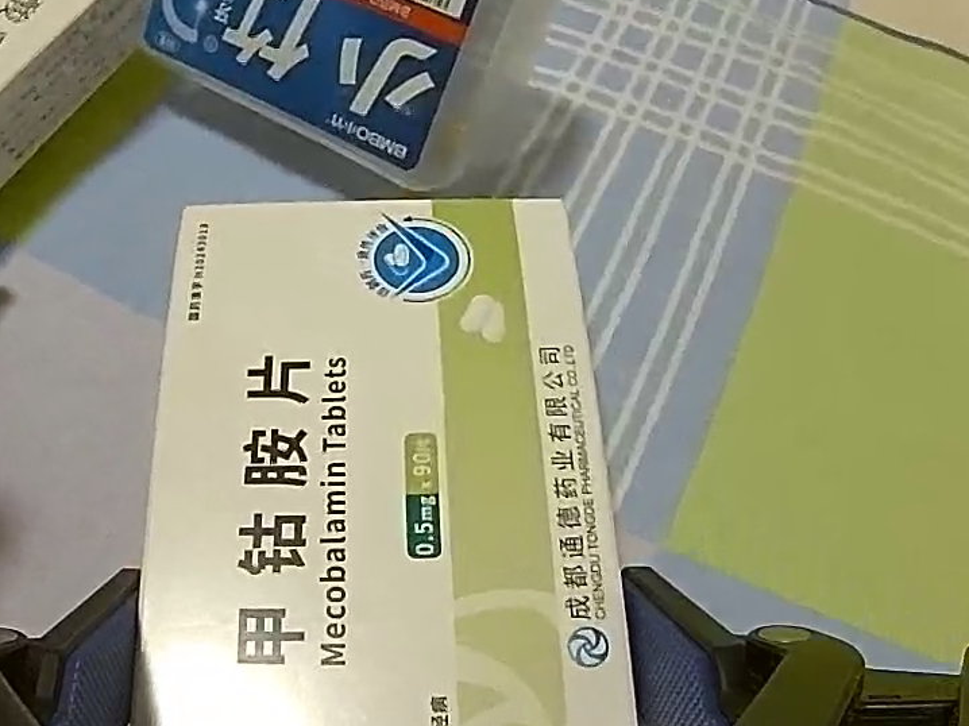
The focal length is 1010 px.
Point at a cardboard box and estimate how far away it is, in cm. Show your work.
Pixel: (383, 620)
Endpoints: (147, 528), (615, 546)
Span in pixels = √((615 − 147)² + (546 − 528)²) = 468 px
Real span ≈ 6.1 cm
Distance from the camera = focal length × real span ÷ span in pixels = 1010 × 6.1 ÷ 468 = 13.2 cm
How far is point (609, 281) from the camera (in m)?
0.199
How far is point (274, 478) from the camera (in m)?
0.133
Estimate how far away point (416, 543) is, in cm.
12.8
